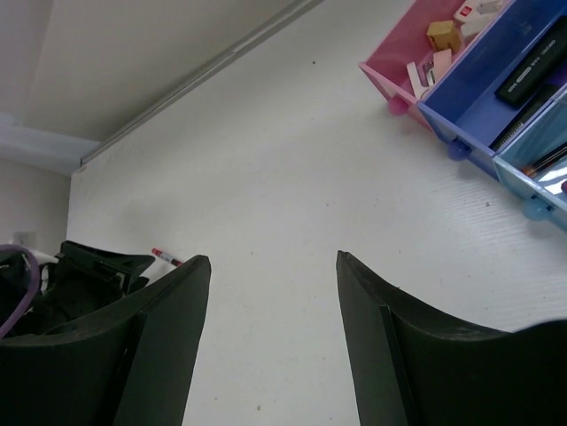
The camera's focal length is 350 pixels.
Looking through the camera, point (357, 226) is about 37 centimetres away.
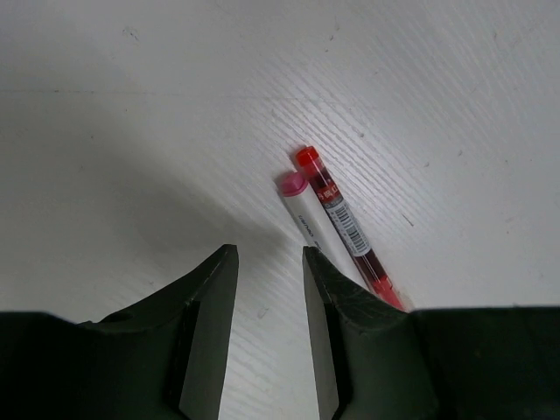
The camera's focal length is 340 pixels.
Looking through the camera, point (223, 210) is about 15 centimetres away.
